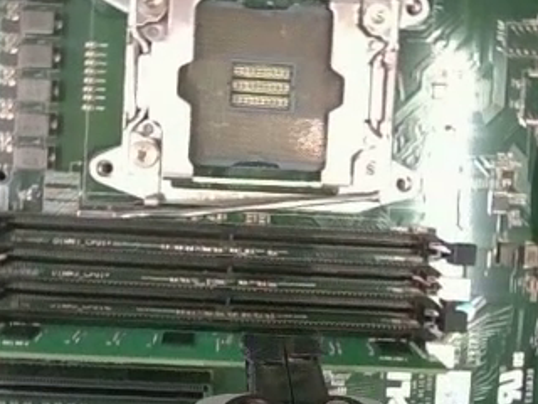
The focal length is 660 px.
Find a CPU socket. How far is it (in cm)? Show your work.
Position in the image: (263, 61)
Edges: (127, 74), (394, 86)
Size in pixels = √((394 − 127)² + (86 − 74)²) = 267 px
Actual size ≈ 8.3 cm
Distance = focal length × actual size ÷ size in pixels = 660 × 8.3 ÷ 267 = 20.5 cm
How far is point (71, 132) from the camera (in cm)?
20.8
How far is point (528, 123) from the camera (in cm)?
21.5
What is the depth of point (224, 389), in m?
0.212
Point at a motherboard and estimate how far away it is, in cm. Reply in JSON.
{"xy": [162, 78], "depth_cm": 20.1}
